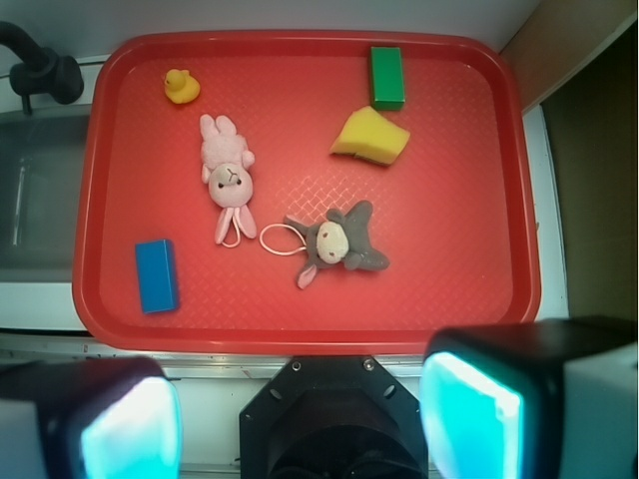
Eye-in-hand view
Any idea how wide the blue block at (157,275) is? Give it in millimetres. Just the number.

34

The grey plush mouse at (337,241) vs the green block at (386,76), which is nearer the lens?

grey plush mouse

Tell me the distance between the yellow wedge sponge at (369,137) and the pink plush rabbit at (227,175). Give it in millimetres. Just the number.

129

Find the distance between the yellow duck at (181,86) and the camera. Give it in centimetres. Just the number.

30.9

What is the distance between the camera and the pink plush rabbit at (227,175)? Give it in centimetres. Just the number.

27.5

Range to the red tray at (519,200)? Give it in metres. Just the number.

0.298

